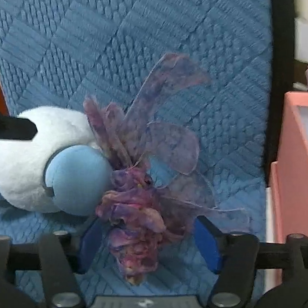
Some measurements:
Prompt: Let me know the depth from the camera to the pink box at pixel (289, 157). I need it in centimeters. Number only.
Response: 20.7

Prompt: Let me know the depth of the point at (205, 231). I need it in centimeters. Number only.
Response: 10.9

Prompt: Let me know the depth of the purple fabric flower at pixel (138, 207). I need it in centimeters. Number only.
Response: 19.3

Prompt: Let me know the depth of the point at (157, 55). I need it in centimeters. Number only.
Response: 25.0

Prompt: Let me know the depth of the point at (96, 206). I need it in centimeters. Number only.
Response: 21.7

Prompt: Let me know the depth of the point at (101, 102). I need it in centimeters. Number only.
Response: 30.1

